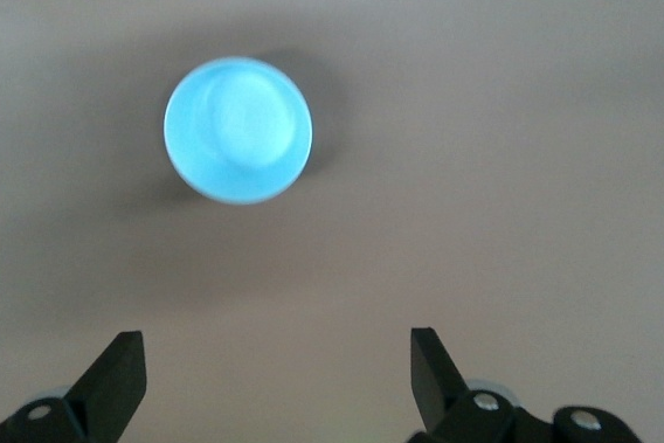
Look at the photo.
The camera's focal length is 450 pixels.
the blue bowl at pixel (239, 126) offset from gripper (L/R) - 5 centimeters to the left
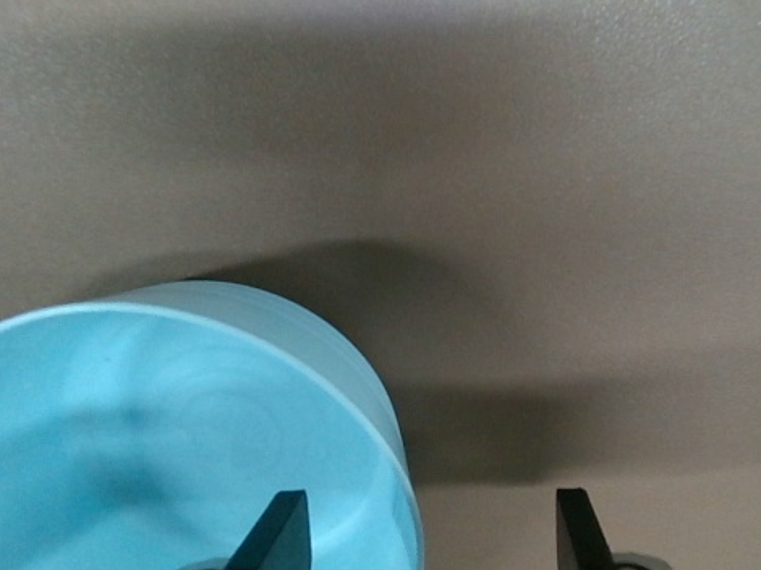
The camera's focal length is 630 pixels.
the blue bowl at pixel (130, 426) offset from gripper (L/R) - 9 centimeters to the left
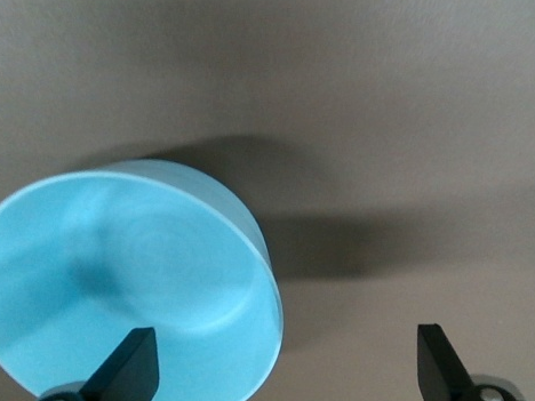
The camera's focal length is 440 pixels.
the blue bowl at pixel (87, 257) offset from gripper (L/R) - 10 centimeters to the left
